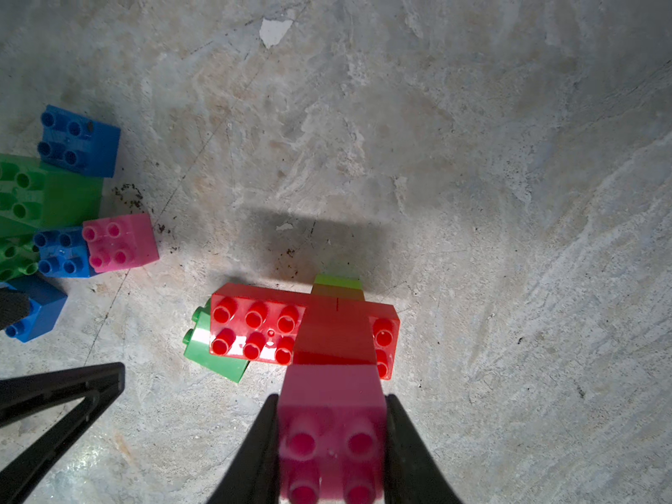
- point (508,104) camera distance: 18 centimetres
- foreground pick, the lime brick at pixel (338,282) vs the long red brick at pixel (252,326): the long red brick
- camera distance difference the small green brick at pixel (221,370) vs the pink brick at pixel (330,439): 9 centimetres
